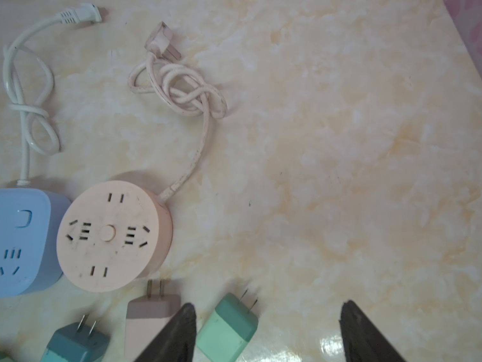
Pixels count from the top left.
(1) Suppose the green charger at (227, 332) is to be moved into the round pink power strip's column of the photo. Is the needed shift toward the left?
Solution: yes
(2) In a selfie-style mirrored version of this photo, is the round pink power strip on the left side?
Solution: no
